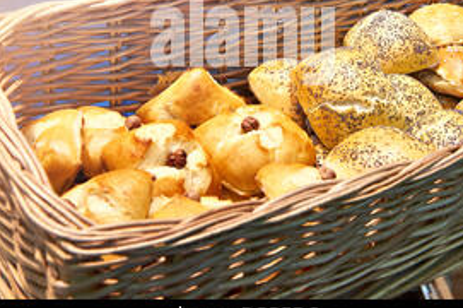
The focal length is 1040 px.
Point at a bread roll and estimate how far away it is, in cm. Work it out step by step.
Position in the image: (356, 96)
Endpoints: (296, 89), (439, 106)
Span in the image = sqrt((439 - 296)**2 + (106 - 89)**2) = 144 px
Real span ~ 11.0 cm
Depth = focal length * real span / span in the image = 1040 * 11.0 / 144 = 79.4 cm
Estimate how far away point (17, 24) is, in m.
0.783
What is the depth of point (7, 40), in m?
0.772
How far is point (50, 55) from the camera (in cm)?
80.7
